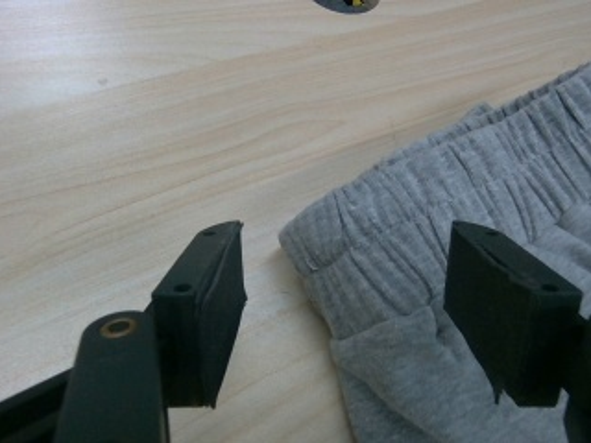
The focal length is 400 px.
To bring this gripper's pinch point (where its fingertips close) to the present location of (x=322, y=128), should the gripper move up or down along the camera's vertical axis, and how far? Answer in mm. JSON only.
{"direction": "up", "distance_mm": 52}

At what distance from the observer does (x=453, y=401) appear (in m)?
0.127

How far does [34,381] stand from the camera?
0.129 metres

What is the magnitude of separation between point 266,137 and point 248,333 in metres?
0.086

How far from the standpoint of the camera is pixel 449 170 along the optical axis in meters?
0.173

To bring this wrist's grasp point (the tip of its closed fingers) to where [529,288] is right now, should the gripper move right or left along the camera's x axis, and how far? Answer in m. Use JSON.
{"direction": "right", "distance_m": 0.027}

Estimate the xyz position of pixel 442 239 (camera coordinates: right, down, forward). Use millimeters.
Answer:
(58, 7, 155)

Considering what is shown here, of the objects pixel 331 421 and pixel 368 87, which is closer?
pixel 331 421

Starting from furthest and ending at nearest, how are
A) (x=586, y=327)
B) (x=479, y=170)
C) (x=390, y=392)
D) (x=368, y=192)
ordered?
(x=479, y=170)
(x=368, y=192)
(x=390, y=392)
(x=586, y=327)

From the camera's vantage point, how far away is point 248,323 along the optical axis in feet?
0.483

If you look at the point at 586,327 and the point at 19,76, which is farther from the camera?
the point at 19,76

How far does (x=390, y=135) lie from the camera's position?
19.4 centimetres

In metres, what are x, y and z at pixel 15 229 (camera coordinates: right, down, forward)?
(-0.100, 0.003, 0.147)

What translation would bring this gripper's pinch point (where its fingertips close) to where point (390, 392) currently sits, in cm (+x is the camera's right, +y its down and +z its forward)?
(1.5, 4.6, 1.0)

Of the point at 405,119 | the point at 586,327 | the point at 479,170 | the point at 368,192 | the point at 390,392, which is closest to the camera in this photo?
the point at 586,327

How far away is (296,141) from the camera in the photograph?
7.22 inches

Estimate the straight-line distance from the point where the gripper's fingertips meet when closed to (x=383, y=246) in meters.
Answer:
0.036

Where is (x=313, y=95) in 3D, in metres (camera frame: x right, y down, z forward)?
(0.009, -0.062, 0.196)

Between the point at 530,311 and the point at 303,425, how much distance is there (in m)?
0.095

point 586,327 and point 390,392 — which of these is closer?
point 586,327

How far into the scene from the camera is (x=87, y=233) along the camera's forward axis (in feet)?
0.494

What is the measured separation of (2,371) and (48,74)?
4.75 inches

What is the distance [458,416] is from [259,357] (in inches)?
2.72

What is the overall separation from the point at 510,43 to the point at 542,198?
0.114m

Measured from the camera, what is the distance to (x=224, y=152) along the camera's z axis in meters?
0.175

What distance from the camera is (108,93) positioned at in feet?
0.581

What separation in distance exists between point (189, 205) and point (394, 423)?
0.108m
